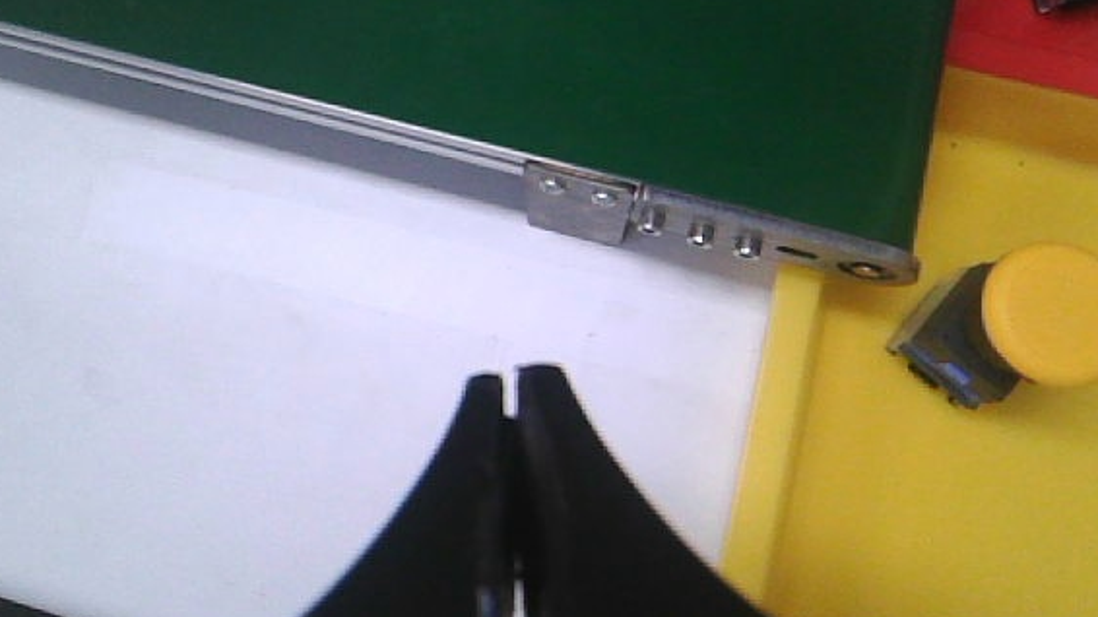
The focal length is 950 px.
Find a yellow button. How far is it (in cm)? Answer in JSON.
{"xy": [1054, 305], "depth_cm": 25.2}
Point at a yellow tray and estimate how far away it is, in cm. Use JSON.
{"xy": [916, 532], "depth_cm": 30.7}
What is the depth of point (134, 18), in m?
0.29
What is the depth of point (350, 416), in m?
0.33
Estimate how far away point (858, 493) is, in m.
0.31
